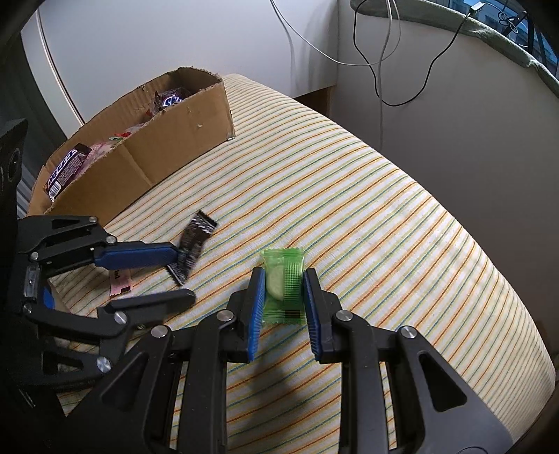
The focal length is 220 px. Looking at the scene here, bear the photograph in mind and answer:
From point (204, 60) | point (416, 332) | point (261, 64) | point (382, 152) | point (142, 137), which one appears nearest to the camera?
point (416, 332)

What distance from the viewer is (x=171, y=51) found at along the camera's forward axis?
25.5cm

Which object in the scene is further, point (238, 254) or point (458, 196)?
point (458, 196)

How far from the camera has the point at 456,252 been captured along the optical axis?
0.394 feet

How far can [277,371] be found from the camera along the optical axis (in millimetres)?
98

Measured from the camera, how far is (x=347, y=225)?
0.466 feet

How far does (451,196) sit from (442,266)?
43.1 cm

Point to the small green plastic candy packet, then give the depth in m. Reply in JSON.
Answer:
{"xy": [283, 285], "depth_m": 0.118}

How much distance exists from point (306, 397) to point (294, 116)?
248mm

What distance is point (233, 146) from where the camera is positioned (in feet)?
0.651

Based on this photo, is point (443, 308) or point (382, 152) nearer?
point (443, 308)

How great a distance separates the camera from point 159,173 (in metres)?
0.174

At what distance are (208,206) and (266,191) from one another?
4.7cm

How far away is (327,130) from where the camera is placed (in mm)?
201

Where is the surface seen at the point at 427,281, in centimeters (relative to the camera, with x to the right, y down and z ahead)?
(9.6, 3.9, 11.4)

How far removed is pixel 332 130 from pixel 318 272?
14.6cm

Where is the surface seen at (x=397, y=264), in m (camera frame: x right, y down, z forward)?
(0.075, 0.028, 0.123)

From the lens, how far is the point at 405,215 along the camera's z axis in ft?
0.464
